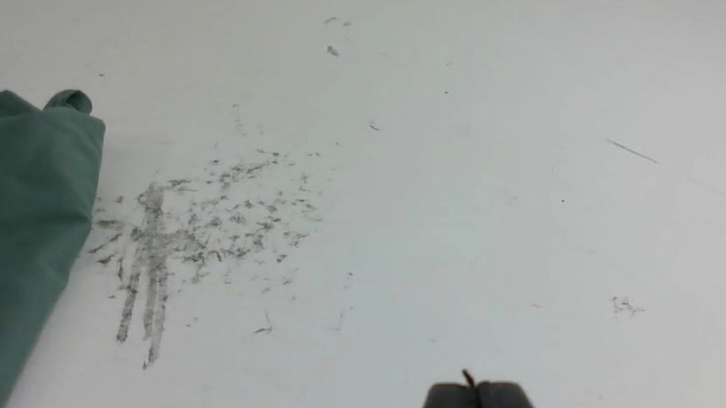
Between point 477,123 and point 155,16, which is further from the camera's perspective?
point 155,16

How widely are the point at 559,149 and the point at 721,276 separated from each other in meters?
0.139

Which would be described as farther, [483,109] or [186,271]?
[483,109]

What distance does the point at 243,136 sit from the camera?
50.1 centimetres

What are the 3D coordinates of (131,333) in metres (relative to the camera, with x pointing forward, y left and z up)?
(0.352, 0.099, -0.056)

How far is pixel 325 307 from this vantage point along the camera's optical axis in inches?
14.17

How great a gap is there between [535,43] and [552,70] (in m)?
0.053

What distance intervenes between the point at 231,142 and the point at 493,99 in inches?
6.85

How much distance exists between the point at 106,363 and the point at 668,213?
28.5 cm

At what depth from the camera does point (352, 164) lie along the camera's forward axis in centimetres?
46.6

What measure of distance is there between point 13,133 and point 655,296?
12.54 inches

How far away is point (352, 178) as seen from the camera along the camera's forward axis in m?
0.452

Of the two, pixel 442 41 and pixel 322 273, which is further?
pixel 442 41

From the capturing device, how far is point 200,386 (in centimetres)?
32.2

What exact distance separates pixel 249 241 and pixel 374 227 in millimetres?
63

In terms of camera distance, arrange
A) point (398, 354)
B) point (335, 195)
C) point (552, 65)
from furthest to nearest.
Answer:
point (552, 65) → point (335, 195) → point (398, 354)

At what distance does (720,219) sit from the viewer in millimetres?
404

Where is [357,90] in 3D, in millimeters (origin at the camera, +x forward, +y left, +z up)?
(552, 4, 79)

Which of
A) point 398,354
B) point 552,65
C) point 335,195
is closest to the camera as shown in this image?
point 398,354

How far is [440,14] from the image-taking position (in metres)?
0.669

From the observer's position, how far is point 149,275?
1.271 ft

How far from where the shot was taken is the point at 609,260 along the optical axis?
1.246ft

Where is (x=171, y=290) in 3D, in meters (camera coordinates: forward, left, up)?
(0.377, 0.088, -0.040)
